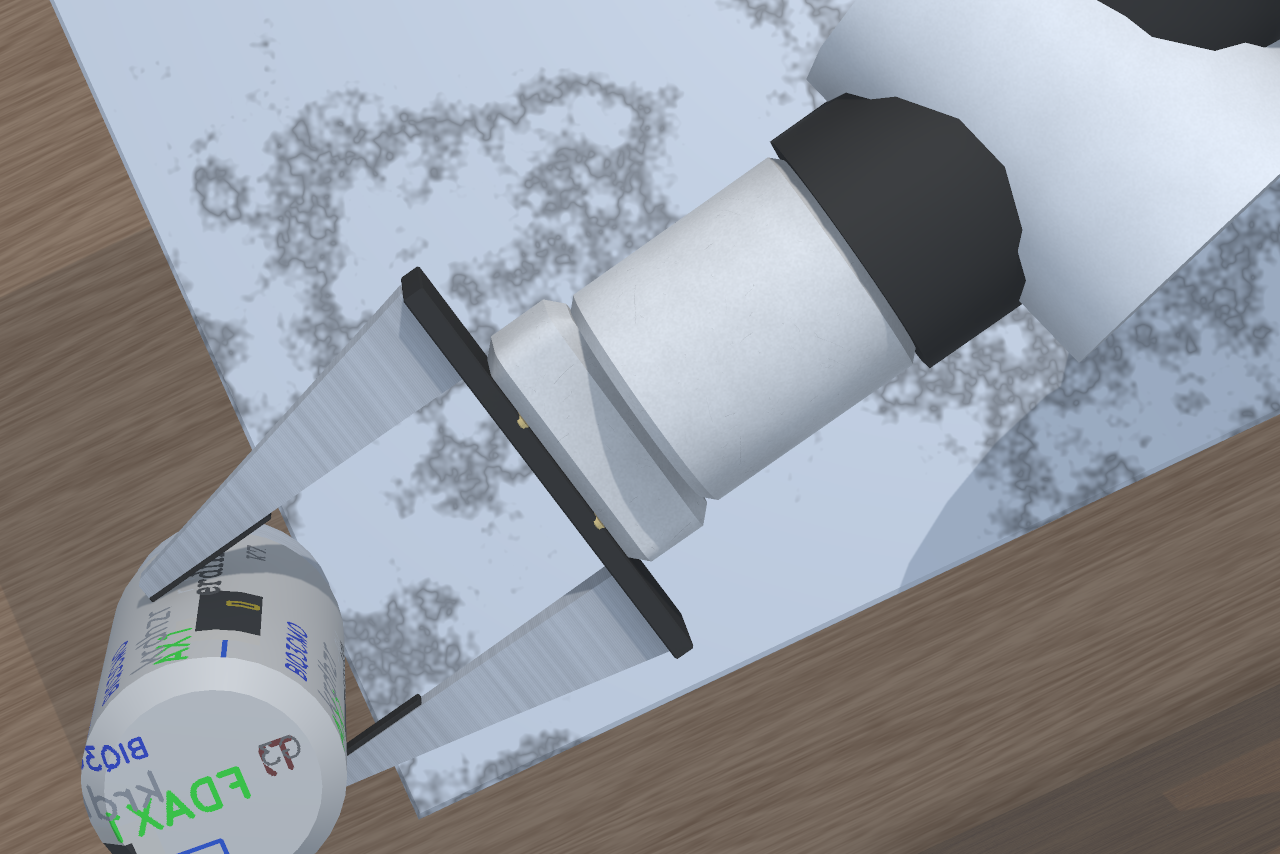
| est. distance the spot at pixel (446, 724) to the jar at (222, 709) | 3.3 inches. |
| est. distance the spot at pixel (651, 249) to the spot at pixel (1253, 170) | 5.9 inches. |
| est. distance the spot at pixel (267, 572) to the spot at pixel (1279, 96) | 11.2 inches. |
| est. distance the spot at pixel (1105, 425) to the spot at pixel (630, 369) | 17.0 inches. |
